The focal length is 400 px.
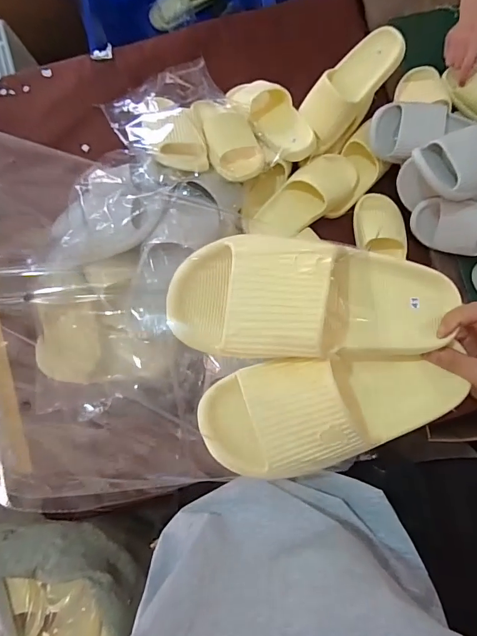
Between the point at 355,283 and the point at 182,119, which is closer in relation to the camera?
the point at 355,283

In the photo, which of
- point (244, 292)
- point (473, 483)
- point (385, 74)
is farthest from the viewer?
point (385, 74)

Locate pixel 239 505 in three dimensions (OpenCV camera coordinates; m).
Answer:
(0.001, 0.186, 0.392)

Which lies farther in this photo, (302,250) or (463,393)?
(463,393)

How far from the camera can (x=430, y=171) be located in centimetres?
69.7

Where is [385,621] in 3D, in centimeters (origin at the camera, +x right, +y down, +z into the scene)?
(8.8, 18.0, 22.6)

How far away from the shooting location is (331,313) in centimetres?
35.9

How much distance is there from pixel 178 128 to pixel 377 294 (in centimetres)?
60.9

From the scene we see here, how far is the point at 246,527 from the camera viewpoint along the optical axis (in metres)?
0.36

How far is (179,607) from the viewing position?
0.900ft

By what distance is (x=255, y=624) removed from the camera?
0.25 meters

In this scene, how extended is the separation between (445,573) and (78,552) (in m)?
0.68

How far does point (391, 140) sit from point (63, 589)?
105.9 centimetres

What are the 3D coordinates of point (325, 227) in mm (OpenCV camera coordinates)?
(192, -196, 874)

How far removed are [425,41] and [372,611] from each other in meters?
1.11

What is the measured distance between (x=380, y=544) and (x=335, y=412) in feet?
0.57

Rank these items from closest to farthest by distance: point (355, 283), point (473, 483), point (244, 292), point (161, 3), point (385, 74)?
1. point (244, 292)
2. point (355, 283)
3. point (473, 483)
4. point (385, 74)
5. point (161, 3)

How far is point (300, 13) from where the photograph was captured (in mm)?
943

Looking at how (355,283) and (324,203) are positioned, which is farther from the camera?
(324,203)

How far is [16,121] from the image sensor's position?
97.4 centimetres

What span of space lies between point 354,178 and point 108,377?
641 millimetres

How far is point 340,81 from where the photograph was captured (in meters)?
0.81

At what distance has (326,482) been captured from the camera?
42.5 cm
